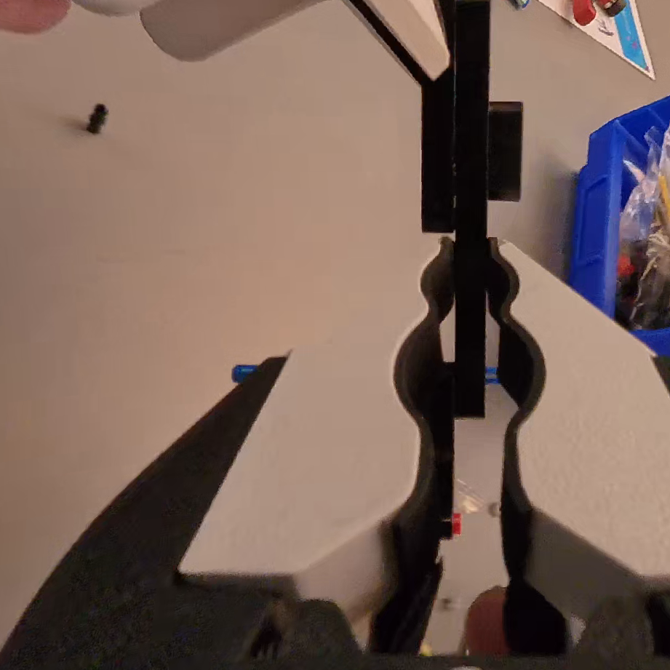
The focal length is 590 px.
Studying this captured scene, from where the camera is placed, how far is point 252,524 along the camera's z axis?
0.074 metres

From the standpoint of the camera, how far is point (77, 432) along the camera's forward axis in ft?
0.797

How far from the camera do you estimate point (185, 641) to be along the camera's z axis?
64mm

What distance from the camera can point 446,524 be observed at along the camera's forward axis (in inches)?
6.18

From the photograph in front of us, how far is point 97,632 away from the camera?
6.7cm

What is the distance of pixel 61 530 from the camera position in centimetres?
23.3

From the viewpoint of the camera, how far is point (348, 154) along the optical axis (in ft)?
1.123

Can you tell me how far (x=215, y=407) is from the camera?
0.294ft
